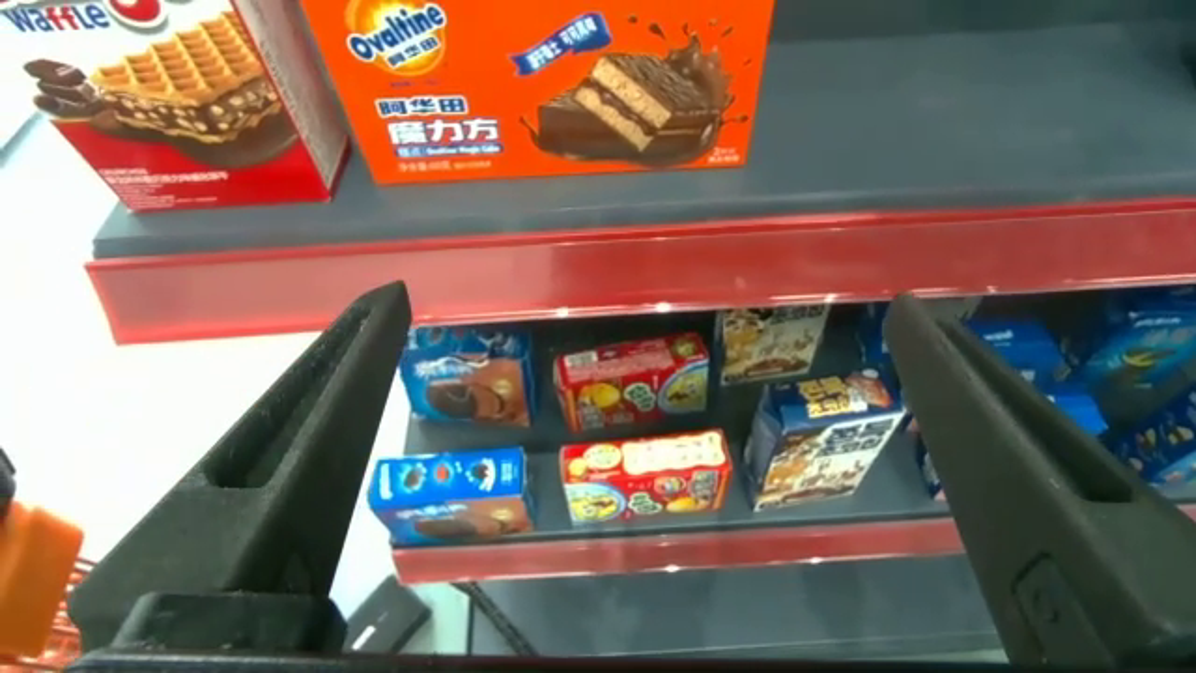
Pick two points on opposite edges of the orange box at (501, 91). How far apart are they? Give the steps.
Physical size ≈ 17.0 cm
Opposite edges: (339, 91), (757, 91)
Size in pixels = 757 - 339 = 418 px
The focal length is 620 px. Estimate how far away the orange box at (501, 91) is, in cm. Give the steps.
Distance = focal length · physical size / size in pixels = 620 · 17.0 / 418 = 25.2 cm
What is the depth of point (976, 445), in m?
0.10
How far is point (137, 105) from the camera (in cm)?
23.7
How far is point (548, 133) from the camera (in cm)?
26.4
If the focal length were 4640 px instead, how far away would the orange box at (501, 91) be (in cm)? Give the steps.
Distance = focal length · physical size / size in pixels = 4640 · 17.0 / 418 = 188.7 cm
